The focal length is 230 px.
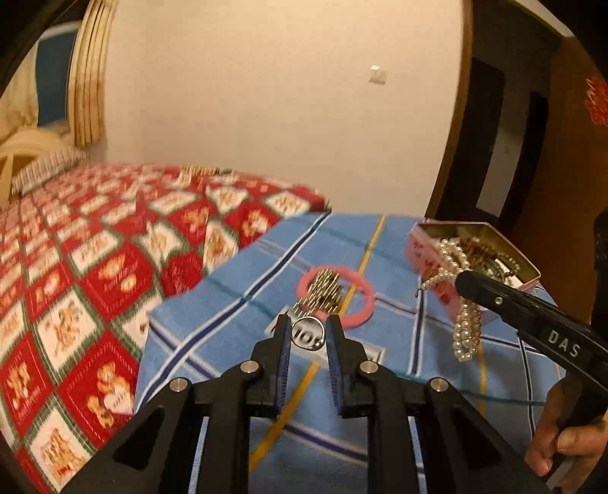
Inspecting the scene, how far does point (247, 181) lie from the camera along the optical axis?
481 millimetres

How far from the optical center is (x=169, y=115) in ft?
4.347

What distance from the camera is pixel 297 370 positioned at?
16.2 centimetres

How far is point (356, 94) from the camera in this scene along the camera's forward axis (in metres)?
1.005

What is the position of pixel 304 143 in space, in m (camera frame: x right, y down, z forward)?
(-0.010, -0.699, 1.252)

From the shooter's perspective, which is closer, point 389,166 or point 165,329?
point 165,329

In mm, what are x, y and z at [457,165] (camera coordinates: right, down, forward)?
(1829, -1178, 2224)

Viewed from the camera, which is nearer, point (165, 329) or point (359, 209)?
point (165, 329)

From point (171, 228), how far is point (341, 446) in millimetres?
319

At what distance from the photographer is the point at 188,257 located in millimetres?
255

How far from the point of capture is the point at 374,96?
986 millimetres

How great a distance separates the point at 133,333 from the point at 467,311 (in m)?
0.278

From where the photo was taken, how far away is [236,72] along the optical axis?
3.479 feet

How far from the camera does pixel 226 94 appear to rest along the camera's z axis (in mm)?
1166

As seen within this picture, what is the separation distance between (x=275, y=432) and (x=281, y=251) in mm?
189

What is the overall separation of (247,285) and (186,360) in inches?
3.68

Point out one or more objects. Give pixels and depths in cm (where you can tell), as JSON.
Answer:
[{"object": "pearls", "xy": [466, 327], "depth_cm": 13.3}, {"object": "pink bangle", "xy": [363, 315]}, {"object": "gold bead chain", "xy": [325, 291]}]

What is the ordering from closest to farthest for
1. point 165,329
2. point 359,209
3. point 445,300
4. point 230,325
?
point 165,329, point 230,325, point 445,300, point 359,209
